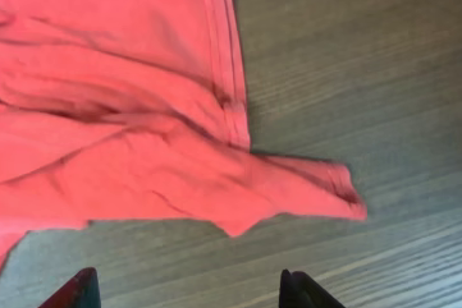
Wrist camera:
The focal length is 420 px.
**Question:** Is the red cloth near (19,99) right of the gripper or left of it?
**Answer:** Left

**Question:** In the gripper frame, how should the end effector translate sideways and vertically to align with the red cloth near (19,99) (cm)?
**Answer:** Left: 13.7 centimetres, then down: 3.3 centimetres

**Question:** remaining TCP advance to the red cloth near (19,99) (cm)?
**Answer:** Approx. 22.3 centimetres

